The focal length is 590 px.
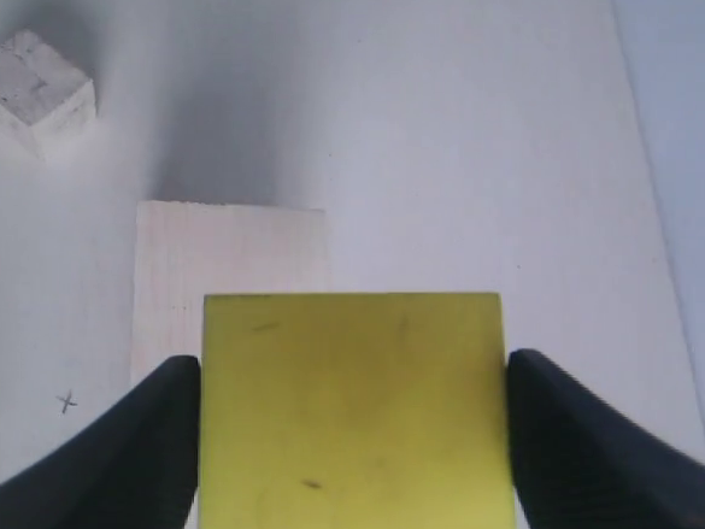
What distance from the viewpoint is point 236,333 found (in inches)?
4.64

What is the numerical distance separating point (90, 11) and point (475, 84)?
0.26 metres

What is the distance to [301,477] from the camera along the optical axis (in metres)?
0.12

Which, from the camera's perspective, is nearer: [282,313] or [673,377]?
[282,313]

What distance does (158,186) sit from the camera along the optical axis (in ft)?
1.07

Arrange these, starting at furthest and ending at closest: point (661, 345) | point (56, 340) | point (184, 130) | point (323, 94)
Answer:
1. point (661, 345)
2. point (323, 94)
3. point (184, 130)
4. point (56, 340)

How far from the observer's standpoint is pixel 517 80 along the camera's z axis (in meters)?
0.44

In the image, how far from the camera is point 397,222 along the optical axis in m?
0.37

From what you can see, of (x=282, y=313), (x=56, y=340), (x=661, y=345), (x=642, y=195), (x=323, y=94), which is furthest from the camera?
(x=642, y=195)

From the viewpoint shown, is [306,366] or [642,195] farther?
[642,195]

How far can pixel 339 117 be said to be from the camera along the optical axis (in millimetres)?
377

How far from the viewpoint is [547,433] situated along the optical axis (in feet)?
0.32

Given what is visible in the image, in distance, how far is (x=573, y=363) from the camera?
382 mm

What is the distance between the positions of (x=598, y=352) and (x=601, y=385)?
0.02m

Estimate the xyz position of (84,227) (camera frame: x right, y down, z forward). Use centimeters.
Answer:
(-13.8, -1.9, 30.7)

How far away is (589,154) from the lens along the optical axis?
0.44 meters

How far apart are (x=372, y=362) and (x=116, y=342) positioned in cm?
21.1

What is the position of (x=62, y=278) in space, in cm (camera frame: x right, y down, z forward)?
(-14.4, 0.7, 29.7)

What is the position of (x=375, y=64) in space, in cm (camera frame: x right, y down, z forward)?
(1.6, -13.6, 39.9)

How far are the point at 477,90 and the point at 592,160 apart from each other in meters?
0.10

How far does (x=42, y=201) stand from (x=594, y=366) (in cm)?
33.8

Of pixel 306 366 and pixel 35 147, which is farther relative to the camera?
pixel 35 147

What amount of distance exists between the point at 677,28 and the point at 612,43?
0.194ft
